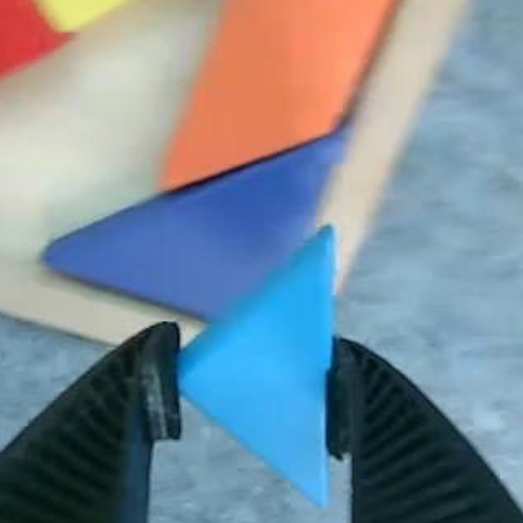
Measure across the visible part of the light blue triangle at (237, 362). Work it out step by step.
Real size ≈ 2.4 cm
Endpoints: (179, 360), (330, 366)
Size in the image = sqrt((330 - 179)^2 + (366 - 360)^2) = 151 px
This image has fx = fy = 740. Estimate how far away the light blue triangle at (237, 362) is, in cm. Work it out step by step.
Distance = focal length * real size / size in the image = 740 * 2.4 / 151 = 11.8 cm
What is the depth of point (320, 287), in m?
0.11
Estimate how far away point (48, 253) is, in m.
0.15
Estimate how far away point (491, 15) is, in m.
0.13
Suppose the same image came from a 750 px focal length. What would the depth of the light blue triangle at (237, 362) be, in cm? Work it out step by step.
Distance = focal length * real size / size in the image = 750 * 2.4 / 151 = 11.9 cm
